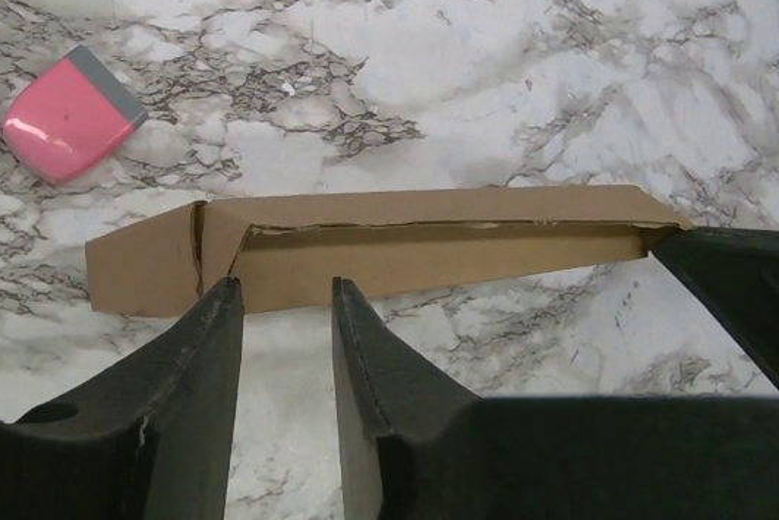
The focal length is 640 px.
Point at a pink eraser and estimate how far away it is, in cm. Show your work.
Position in the image: (75, 114)
Edges: (24, 162), (114, 76)
Size in the image = sqrt((114 - 24)^2 + (162 - 76)^2) = 124 px
Actual size ≈ 5.3 cm
Distance = focal length * actual size / size in the image = 640 * 5.3 / 124 = 27.4 cm
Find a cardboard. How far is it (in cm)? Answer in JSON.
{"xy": [407, 240], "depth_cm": 20.2}
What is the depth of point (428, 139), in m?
0.386
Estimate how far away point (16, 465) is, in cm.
4.2
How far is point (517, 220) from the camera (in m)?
0.220
